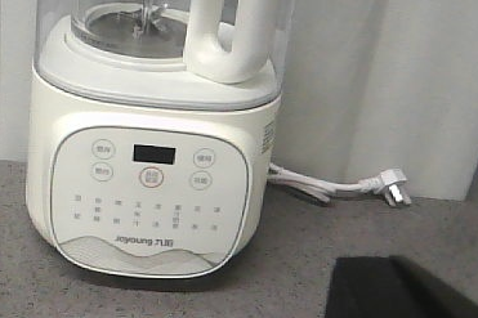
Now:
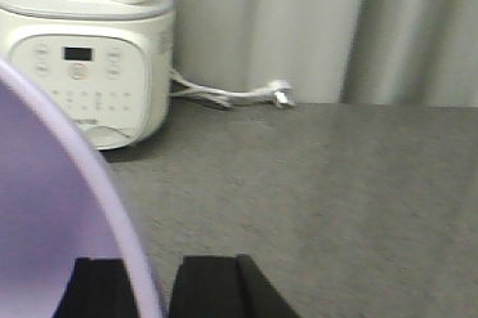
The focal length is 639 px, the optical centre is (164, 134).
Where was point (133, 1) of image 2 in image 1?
[230, 81]
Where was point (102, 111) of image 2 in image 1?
[181, 230]
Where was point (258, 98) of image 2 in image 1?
[364, 191]
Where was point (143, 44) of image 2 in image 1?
[244, 143]
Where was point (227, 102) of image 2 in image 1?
[325, 195]
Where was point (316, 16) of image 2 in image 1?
[448, 91]
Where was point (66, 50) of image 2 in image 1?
[137, 149]
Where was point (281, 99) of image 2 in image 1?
[396, 196]
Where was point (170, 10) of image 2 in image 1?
[278, 94]
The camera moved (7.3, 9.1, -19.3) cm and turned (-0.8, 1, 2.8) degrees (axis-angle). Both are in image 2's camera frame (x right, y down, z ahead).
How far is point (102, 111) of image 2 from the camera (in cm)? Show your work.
Match in image 1: (181, 230)
Lens distortion: small
Without the rotation = (181, 230) rotated by (0.8, -1, -2.8) degrees = (174, 220)
Shift in y = 220 - 111 = 109 px
Pixels from centre = 220 - 134 = 86 px
Depth = (focal length · move down - pixels from centre · move ahead) / shift = (639 · 9.1 - 86 · (-19.3)) / 109 = (5814.9 - (-1659.8)) / 109 = 7474.7 / 109 = 68.6 cm
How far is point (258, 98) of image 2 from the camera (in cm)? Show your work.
Match in image 1: (364, 191)
Lens distortion: small
Without the rotation = (364, 191) rotated by (0.8, -1, -2.8) degrees = (354, 172)
Shift in x = 354 - 258 = 96 px
Pixels from centre = 354 - 164 = 190 px
Depth = (focal length · move right - pixels from centre · move ahead) / shift = (639 · 7.3 - 190 · (-19.3)) / 96 = (4664.7 - (-3667)) / 96 = 8331.7 / 96 = 86.8 cm
